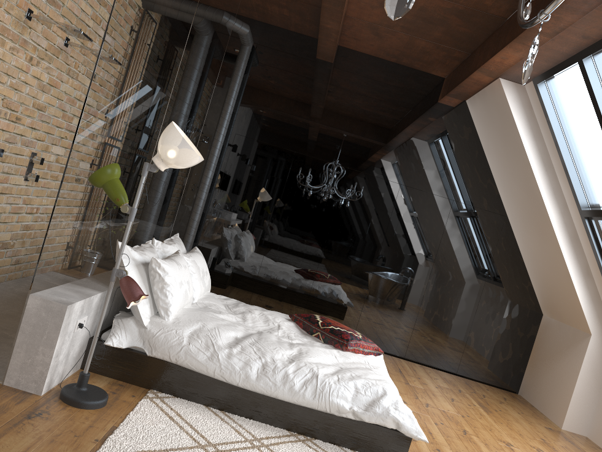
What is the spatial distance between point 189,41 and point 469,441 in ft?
12.5

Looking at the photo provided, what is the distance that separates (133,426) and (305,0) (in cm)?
432

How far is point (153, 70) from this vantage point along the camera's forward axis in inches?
144

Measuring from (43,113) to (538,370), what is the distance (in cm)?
580

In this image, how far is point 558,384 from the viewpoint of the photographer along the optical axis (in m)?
5.78

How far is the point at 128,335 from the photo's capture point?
10.9 ft

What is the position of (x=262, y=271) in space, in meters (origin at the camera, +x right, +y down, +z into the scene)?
(-0.46, 0.55, 6.55)

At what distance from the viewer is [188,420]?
10.1ft

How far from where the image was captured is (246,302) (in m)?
6.56

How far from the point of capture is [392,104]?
6.51 m

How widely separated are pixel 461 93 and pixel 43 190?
4319 mm

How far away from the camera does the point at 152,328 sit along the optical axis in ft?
11.1

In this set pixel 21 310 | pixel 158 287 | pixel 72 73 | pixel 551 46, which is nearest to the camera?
pixel 158 287

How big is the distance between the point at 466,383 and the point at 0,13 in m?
5.70

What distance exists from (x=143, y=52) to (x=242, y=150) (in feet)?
10.3

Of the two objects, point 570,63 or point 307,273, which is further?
point 307,273

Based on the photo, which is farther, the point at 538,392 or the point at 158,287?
the point at 538,392

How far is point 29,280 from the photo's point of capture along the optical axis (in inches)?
197

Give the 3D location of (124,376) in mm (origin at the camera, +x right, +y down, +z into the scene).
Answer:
(-1087, 922, 3342)

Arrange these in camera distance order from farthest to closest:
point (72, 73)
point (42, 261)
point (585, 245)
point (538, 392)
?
point (538, 392) → point (585, 245) → point (72, 73) → point (42, 261)

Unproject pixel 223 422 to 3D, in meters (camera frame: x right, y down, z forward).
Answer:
(-0.45, 1.15, 3.18)

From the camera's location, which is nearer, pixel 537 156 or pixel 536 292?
pixel 537 156

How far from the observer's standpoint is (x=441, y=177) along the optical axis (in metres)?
6.53
